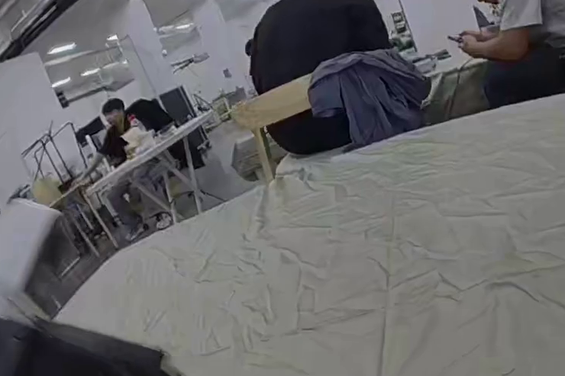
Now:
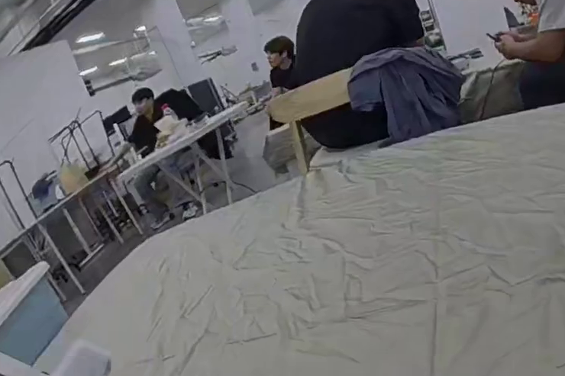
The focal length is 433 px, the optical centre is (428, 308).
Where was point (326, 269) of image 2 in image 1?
[281, 280]
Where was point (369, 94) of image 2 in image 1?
[330, 100]
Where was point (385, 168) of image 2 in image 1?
[345, 173]
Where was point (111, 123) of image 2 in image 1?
[83, 134]
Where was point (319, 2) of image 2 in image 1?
[278, 8]
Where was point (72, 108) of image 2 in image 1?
[45, 121]
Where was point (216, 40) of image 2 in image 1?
[188, 48]
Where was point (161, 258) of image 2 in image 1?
[128, 272]
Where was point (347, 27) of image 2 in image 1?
[309, 32]
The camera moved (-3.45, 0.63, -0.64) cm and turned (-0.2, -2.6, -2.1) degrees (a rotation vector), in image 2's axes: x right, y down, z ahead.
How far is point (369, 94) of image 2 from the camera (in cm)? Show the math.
Match in image 1: (330, 100)
Lens distortion: too large to triangulate
Depth ≈ 107.3 cm
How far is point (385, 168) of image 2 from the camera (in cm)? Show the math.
Match in image 1: (345, 173)
Lens distortion: too large to triangulate
Depth ≈ 94.1 cm
